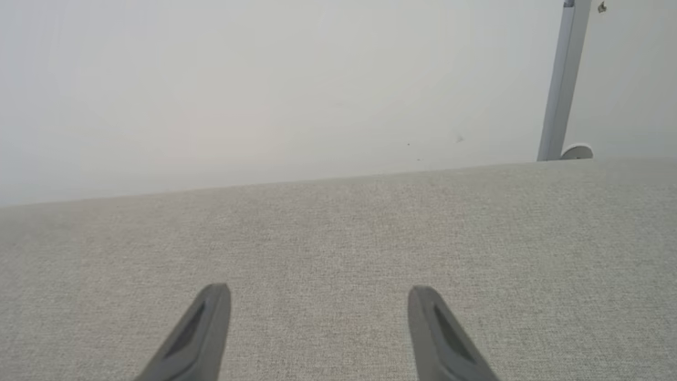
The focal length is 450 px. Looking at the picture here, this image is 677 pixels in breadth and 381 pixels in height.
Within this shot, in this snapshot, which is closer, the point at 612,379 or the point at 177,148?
the point at 612,379

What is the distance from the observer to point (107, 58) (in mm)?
536

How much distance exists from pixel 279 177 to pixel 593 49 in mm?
437

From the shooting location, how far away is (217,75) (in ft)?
1.801

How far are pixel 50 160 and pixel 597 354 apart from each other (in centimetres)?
65.3

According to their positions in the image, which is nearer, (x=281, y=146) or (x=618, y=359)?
(x=618, y=359)

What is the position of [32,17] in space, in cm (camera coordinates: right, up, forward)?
(-35.3, 20.1, 51.0)

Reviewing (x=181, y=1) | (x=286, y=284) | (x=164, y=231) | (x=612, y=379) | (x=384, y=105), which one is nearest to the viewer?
(x=612, y=379)

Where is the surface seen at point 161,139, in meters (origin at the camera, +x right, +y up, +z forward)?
(-0.231, 0.068, 0.587)

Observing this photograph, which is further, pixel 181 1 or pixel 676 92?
pixel 676 92

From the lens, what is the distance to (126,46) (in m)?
0.530

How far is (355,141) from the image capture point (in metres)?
0.595

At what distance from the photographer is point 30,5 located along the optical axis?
0.504 metres

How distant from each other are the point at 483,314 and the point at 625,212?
0.165 meters

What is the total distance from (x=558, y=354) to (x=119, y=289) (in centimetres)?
29.3

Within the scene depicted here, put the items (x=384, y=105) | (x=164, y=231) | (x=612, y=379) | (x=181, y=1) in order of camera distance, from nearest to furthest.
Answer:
(x=612, y=379) < (x=164, y=231) < (x=181, y=1) < (x=384, y=105)

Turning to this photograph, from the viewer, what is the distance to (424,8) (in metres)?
0.519

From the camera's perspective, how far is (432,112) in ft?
1.897

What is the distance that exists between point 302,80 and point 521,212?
1.010 ft

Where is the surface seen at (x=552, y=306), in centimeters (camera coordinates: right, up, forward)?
(13.0, -7.1, 27.7)

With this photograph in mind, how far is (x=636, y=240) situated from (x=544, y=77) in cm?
28.9

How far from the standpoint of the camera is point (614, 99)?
635mm

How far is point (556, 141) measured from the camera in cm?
63.6
